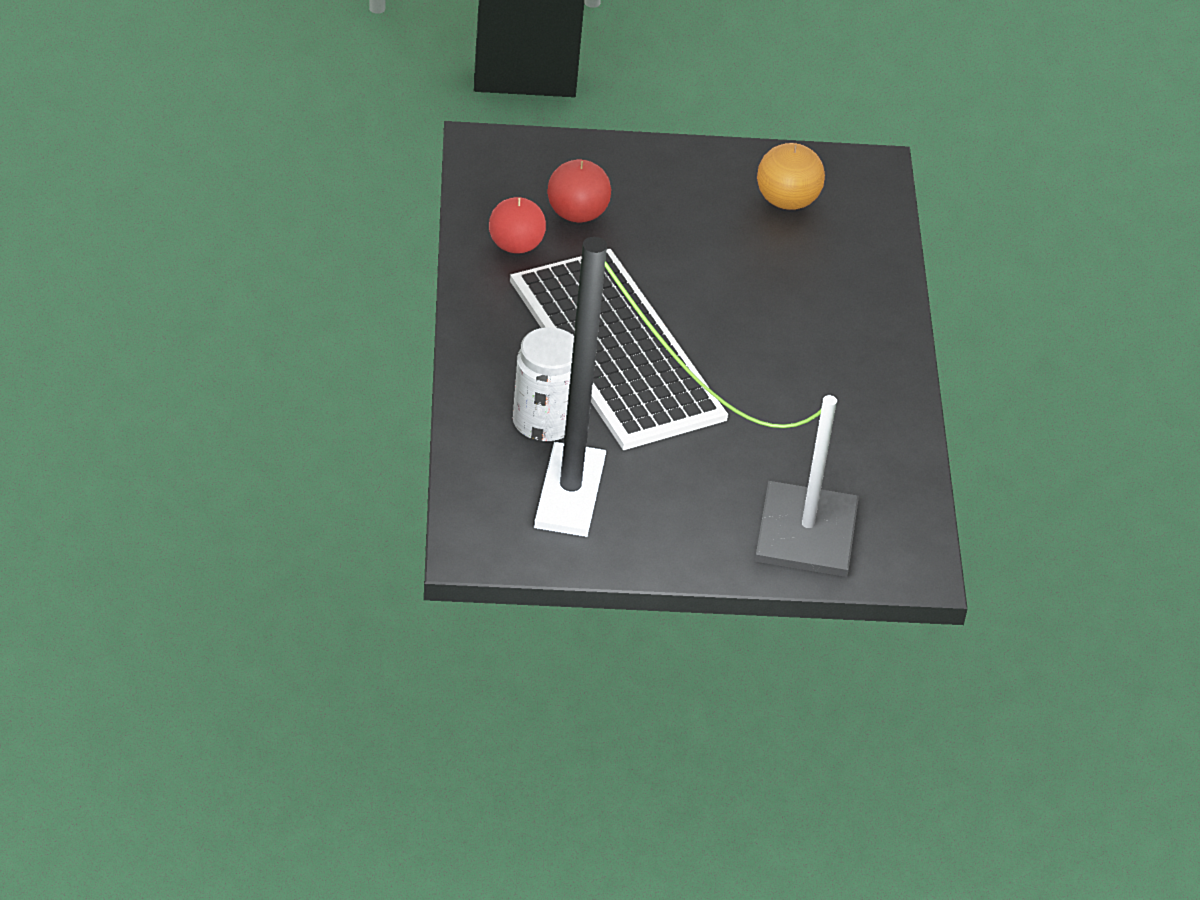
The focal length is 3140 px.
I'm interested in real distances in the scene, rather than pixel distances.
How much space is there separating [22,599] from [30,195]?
882 millimetres

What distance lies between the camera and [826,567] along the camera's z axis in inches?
132.27

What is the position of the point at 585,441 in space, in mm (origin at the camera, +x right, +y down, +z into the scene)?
(-16, -9, 3360)

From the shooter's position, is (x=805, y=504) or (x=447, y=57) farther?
(x=447, y=57)

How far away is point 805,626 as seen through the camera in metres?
4.50

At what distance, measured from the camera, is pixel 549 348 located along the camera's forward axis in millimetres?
3418

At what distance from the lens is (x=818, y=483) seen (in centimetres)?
334.7

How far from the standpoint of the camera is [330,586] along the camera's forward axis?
14.727ft

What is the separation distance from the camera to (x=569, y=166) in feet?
12.20

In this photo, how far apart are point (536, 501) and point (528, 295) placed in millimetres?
320

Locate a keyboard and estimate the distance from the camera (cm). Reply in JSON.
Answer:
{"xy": [625, 355], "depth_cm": 356.5}

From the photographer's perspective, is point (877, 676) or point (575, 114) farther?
point (575, 114)

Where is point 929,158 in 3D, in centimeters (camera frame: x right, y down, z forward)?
(55.5, -49.1, 529.1)

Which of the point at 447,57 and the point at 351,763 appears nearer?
the point at 351,763

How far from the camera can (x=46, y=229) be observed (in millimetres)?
4990

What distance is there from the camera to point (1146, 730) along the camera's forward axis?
441.3 cm

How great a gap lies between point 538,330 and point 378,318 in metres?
1.49

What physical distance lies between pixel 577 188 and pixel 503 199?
0.11 m
